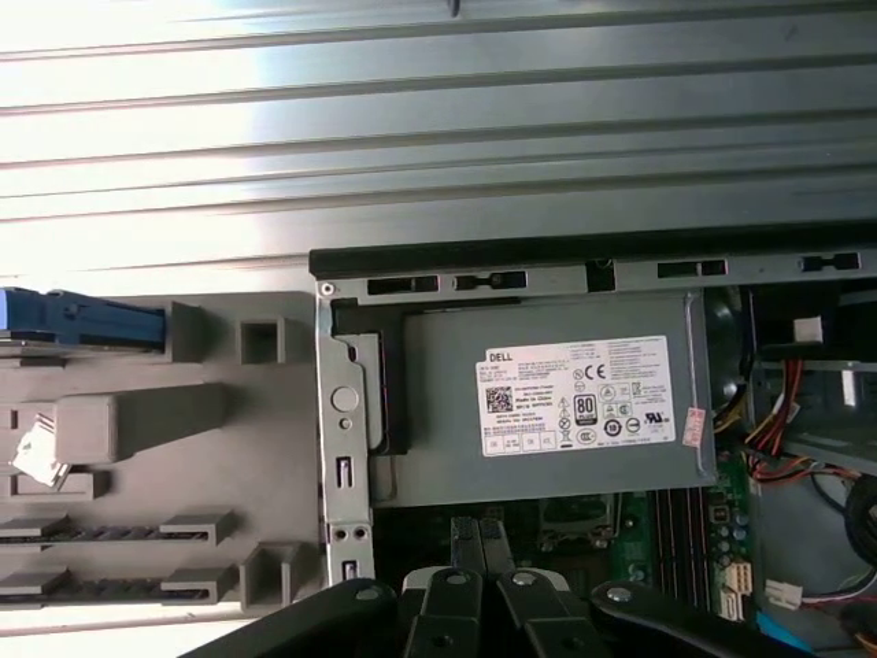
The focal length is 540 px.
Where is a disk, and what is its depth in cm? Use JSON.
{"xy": [85, 318], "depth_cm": 25.5}
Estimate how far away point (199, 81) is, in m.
0.38
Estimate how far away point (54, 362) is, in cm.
35.7
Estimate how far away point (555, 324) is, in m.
0.22
